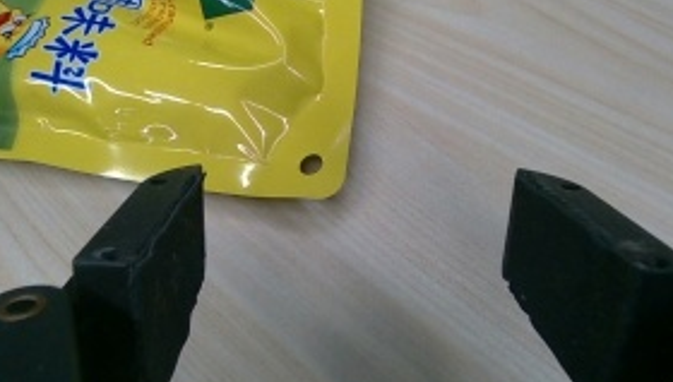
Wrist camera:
Operator: The yellow seasoning pouch near <193, 32> vs the spot at <561, 325>, which is nearer the lens? Format: JSON
Robot: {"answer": "spot at <561, 325>"}
Operator: Depth to the spot at <647, 325>, please. Answer in inches. Format: JSON
Robot: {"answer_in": 2.8}
Operator: What depth does the camera see the spot at <6, 82> at? Answer in inches. Format: JSON
Robot: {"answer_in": 6.1}
Operator: Compute the depth of the spot at <443, 106> in camera coordinates. Answer in inches. Format: JSON
Robot: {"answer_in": 6.7}
Operator: how far away is the spot at <205, 34> from the camera in this shot
Answer in inches. Format: JSON
Robot: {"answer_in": 6.3}
Operator: Estimate the distance from the camera to the spot at <332, 3>. Answer in inches. Format: JSON
Robot: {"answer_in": 6.7}
Operator: The spot at <388, 54> closer than 10 inches to the lens? Format: JSON
Robot: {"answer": true}
